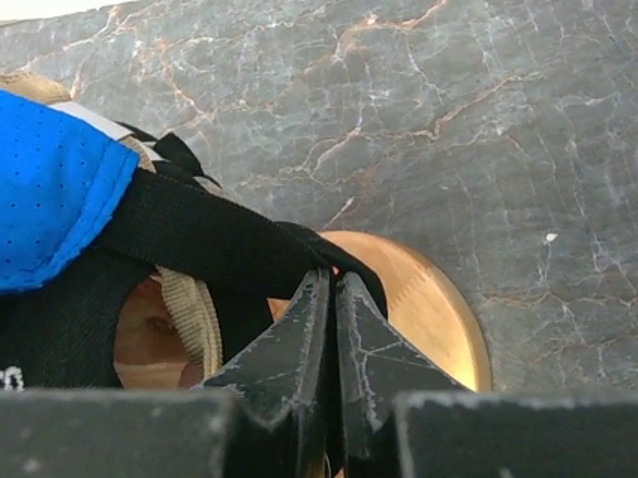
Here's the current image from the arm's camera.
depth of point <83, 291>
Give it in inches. Close to 5.0 in.
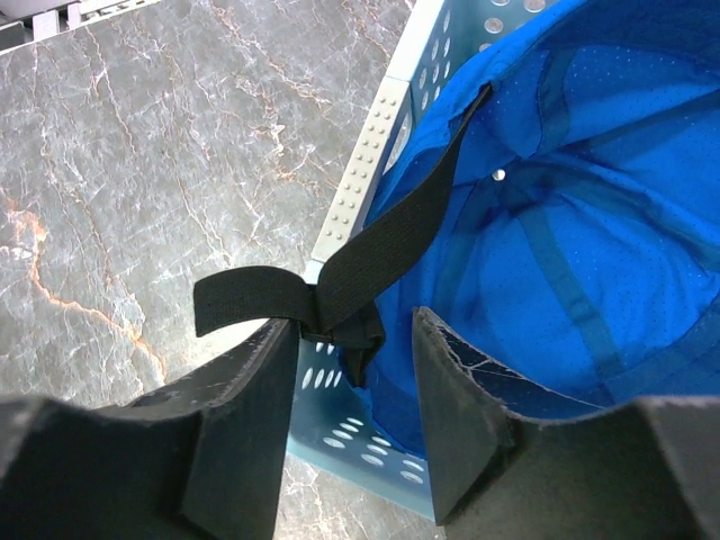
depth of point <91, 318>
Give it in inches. Close to 10.2 in.
